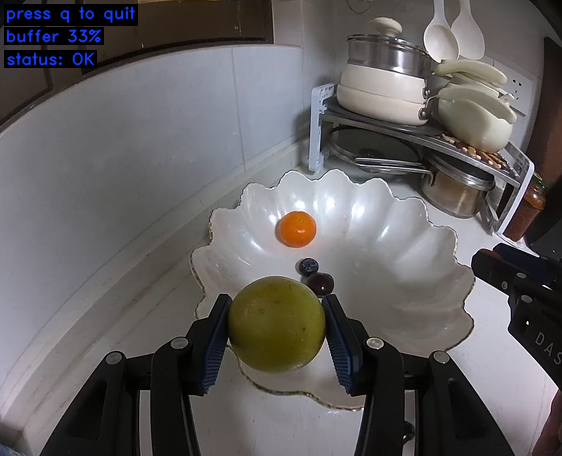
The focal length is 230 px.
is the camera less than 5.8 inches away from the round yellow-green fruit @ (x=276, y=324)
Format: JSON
{"estimate": true}
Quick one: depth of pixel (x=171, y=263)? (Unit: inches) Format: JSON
{"estimate_in": 10.8}
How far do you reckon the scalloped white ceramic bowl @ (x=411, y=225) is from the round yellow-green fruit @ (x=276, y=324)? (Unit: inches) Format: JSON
{"estimate_in": 9.9}
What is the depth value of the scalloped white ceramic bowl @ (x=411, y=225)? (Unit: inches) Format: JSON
{"estimate_in": 10.4}
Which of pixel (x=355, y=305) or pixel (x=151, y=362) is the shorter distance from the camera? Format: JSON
{"estimate": "pixel (x=151, y=362)"}
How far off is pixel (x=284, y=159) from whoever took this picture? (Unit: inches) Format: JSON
{"estimate_in": 16.3}
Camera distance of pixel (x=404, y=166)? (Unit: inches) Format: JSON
{"estimate_in": 13.7}
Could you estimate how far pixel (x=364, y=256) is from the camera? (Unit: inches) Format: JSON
{"estimate_in": 10.8}
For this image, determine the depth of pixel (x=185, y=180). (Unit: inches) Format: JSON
{"estimate_in": 10.6}
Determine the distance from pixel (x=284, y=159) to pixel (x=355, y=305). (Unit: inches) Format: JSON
{"estimate_in": 11.4}
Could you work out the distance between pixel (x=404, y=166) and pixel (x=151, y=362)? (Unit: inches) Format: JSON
{"estimate_in": 16.3}
